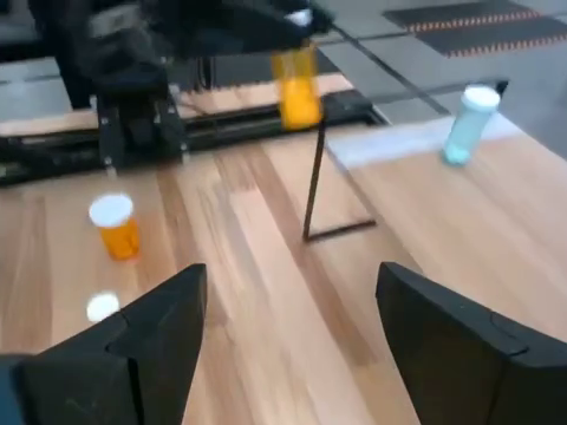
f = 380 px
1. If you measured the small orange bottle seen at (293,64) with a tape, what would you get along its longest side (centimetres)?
~4.5 centimetres
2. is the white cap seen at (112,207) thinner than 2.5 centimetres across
No
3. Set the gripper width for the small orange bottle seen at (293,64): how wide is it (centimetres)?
~2.2 centimetres
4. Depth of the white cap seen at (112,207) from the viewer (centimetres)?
~40.8 centimetres
